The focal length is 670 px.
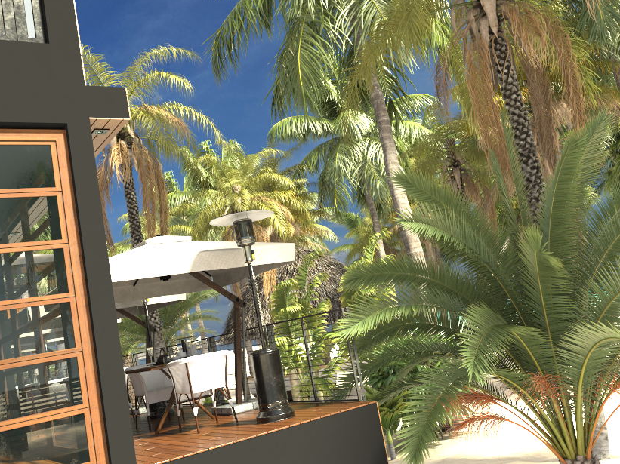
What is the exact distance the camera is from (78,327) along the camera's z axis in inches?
217

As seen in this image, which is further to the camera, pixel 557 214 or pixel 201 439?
pixel 557 214

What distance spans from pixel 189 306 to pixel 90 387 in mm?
16535

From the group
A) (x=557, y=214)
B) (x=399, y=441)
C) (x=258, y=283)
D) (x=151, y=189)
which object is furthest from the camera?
(x=258, y=283)

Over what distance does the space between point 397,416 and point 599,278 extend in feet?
22.3

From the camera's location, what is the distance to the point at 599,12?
19.3 m

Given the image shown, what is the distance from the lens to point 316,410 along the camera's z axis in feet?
23.1

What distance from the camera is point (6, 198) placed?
5.45 meters

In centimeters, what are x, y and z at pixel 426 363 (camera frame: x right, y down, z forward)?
(245, 277, 1412)

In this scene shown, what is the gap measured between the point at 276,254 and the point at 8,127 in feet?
10.8

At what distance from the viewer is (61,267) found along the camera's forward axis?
5566mm

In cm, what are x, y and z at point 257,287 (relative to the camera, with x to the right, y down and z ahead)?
(-209, 221, 2697)

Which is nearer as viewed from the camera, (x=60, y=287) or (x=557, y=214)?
(x=60, y=287)

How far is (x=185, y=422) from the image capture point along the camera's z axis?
8.28 m

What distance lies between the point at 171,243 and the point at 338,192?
79.5 ft

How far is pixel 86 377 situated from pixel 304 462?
2.16m

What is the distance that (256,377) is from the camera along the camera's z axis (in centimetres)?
688

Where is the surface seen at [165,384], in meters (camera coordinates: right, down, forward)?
(-1.90, 2.01, 8.89)

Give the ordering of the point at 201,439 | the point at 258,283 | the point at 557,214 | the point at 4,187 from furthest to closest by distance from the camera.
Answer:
the point at 258,283 → the point at 557,214 → the point at 201,439 → the point at 4,187

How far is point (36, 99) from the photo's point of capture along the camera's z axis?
5.66 meters

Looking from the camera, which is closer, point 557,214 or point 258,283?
point 557,214

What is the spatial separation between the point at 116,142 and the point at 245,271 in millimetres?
14689

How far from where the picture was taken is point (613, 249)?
7.24 metres
